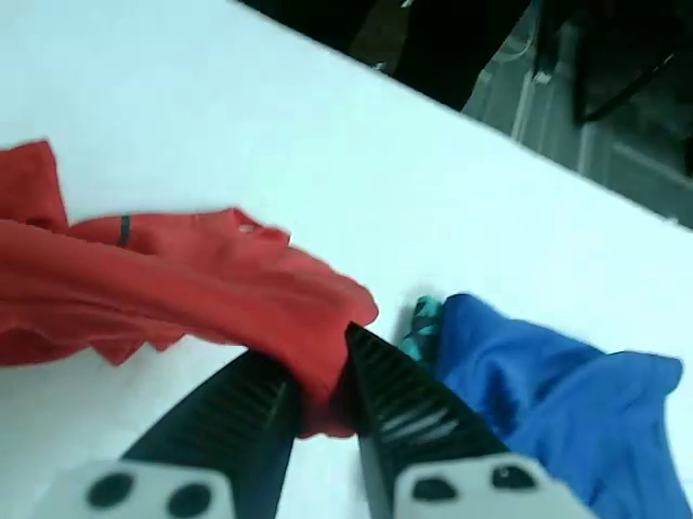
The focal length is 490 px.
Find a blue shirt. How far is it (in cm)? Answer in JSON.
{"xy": [541, 389], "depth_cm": 28.3}
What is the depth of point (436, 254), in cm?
36.1
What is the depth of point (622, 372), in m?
0.294
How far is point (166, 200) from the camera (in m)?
0.322
